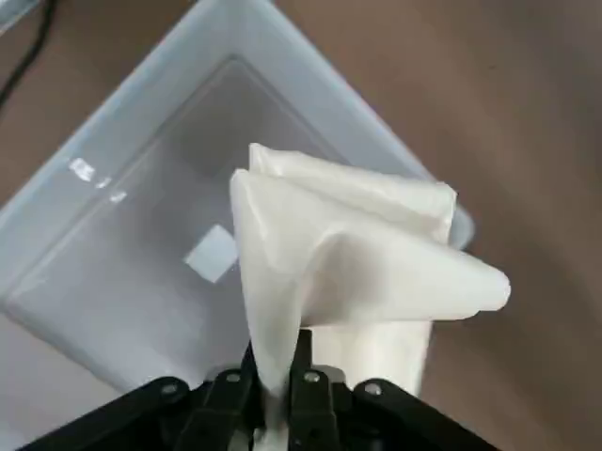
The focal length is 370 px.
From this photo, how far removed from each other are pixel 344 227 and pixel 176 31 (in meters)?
0.185

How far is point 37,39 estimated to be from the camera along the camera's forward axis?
29.1 cm

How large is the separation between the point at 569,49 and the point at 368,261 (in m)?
0.395

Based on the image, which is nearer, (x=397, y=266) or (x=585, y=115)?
(x=397, y=266)

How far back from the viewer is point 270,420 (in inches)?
4.63

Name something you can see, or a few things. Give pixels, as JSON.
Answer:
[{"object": "clear plastic box", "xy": [114, 170]}]

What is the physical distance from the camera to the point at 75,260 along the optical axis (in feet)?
1.036

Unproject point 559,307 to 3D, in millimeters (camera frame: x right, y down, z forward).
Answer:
(287, 86, 404)

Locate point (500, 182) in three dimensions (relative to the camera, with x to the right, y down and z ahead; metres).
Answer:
(0.206, -0.050, 0.376)

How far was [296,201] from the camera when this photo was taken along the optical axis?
13.4 centimetres

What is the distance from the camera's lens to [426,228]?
0.156m

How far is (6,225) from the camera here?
23.1 cm

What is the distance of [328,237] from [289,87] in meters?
0.210

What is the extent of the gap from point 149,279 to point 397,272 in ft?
0.851

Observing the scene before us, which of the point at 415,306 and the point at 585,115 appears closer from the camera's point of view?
the point at 415,306

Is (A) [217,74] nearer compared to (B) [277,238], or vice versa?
(B) [277,238]

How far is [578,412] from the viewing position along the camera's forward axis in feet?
1.386

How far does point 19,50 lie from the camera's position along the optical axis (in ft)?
0.951
